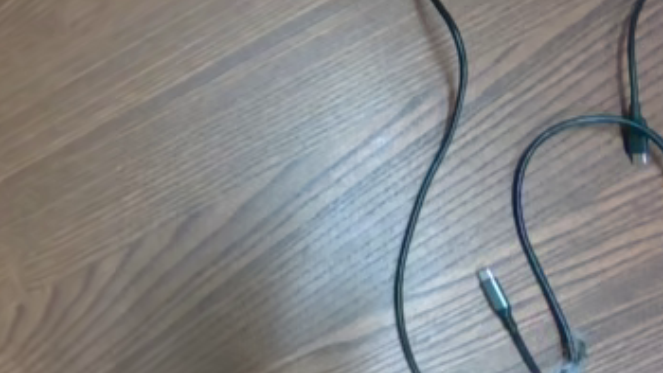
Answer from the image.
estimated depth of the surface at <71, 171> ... 43.6 centimeters
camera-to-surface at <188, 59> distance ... 45.2 centimeters
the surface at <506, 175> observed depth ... 45.0 centimeters
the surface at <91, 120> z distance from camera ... 44.2 centimeters
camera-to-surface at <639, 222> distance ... 44.9 centimeters
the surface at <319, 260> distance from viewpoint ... 43.5 centimeters
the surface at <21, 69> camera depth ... 44.5 centimeters
